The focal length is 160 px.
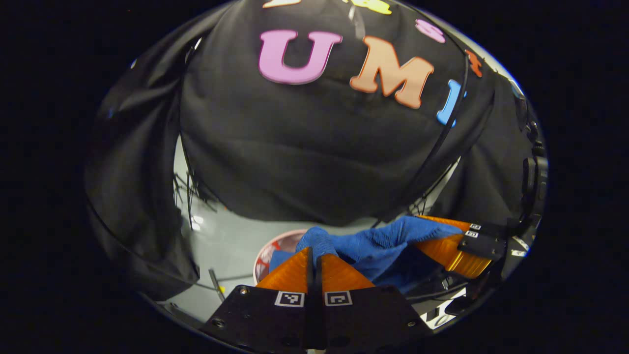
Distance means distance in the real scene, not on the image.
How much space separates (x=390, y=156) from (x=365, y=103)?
28.5 centimetres

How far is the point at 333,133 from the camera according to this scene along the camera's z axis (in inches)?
22.45

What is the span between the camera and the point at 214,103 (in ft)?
1.564

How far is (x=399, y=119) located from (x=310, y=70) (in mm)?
396

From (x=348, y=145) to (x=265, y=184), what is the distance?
436 millimetres

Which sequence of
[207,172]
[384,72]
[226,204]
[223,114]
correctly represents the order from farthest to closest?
1. [226,204]
2. [207,172]
3. [223,114]
4. [384,72]

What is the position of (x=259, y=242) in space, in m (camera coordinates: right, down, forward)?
(-0.326, 0.426, 0.834)

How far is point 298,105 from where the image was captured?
499 mm

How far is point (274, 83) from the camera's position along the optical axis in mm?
443

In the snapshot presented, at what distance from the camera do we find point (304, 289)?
2.77 inches

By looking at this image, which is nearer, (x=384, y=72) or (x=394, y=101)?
(x=384, y=72)

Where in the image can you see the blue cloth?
(374,244)

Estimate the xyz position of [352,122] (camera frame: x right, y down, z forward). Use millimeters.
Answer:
(144, -241, 540)

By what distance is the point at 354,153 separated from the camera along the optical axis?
2.067 feet

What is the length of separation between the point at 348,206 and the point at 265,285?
2.618ft

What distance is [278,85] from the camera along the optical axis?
44.8cm

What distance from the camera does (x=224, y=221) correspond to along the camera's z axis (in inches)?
34.69

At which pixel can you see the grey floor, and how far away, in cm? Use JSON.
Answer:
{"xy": [226, 246], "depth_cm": 75.2}

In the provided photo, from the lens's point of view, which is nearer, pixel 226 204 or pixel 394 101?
pixel 394 101
